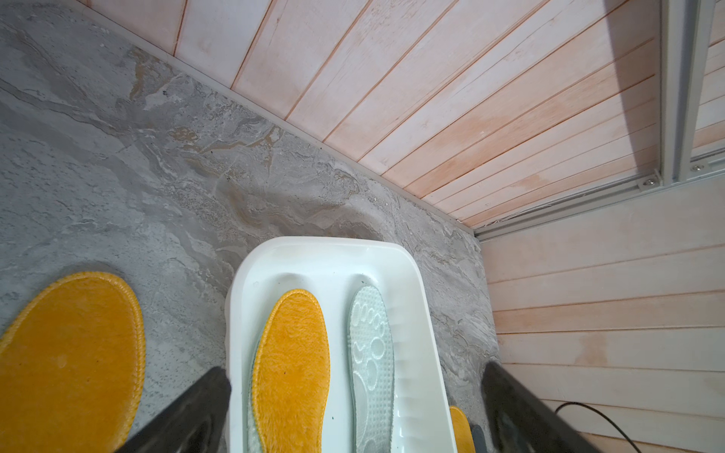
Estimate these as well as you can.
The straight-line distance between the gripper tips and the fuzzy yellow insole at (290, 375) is 0.17 meters.
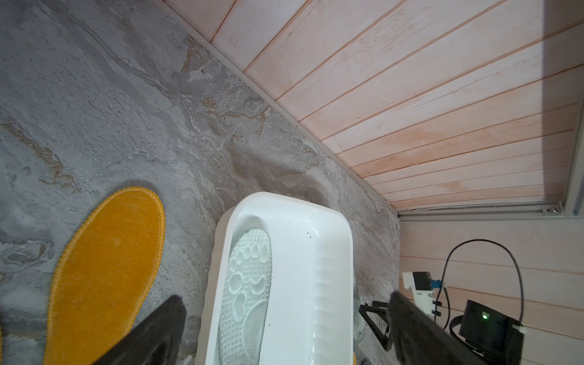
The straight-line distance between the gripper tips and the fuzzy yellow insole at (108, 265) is 0.20 meters.
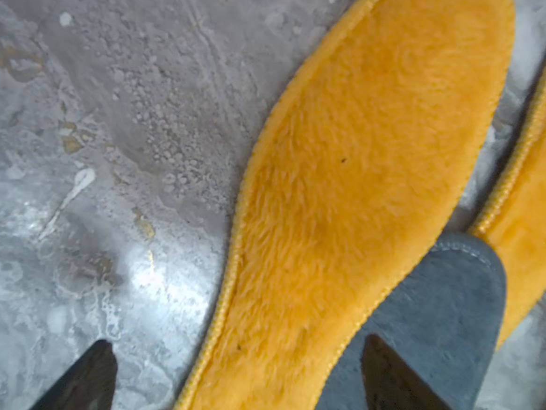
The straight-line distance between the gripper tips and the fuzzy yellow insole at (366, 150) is 0.07 meters.
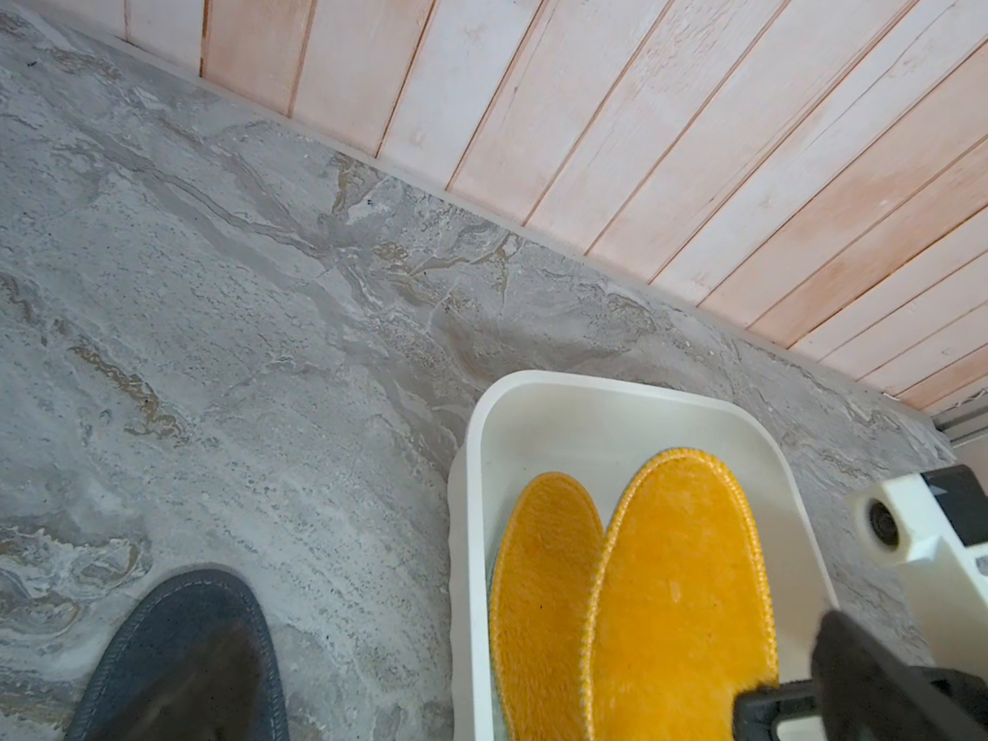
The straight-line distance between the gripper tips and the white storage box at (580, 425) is 0.27 meters.
